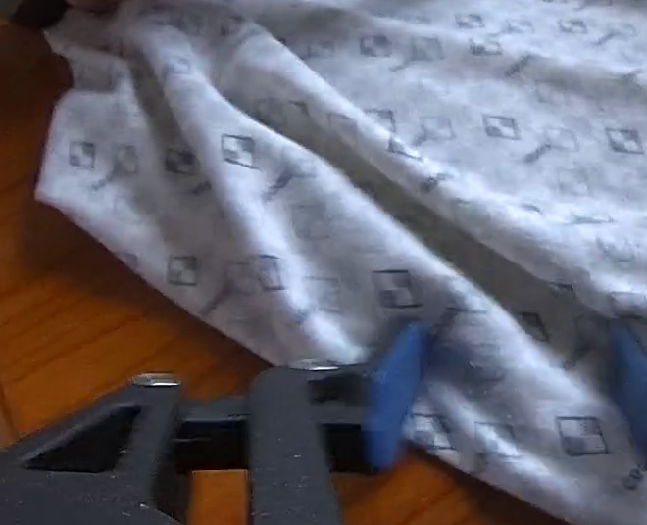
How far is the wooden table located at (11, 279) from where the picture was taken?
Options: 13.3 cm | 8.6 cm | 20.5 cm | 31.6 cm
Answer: 20.5 cm
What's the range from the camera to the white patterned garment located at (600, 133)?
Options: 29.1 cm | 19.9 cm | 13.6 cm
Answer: 19.9 cm
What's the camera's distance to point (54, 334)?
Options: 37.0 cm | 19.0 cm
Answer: 19.0 cm
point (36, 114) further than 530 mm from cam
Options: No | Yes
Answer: No
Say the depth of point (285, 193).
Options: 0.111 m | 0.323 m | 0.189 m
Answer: 0.189 m
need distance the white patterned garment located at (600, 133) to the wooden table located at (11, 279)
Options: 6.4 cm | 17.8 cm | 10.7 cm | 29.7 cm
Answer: 17.8 cm
